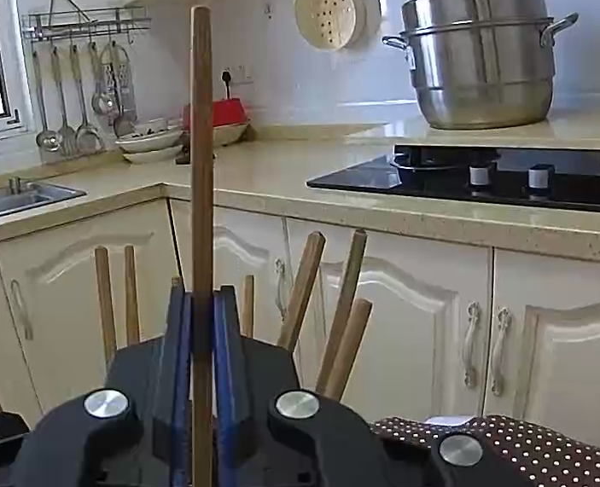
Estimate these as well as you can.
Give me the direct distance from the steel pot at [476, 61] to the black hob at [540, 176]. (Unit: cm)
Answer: ~21.2 cm
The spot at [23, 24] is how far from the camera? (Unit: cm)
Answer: ~131.0 cm
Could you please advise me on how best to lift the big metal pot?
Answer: Please check that it is cool first, then hold it by the handles on both sides and keep it level as you lift.
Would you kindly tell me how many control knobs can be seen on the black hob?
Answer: Two control knobs can be seen on the hob.
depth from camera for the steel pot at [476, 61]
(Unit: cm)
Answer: ~74.9 cm
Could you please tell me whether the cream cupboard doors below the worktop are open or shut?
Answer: The cream cupboard doors are shut.
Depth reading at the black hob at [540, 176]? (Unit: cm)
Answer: ~66.5 cm
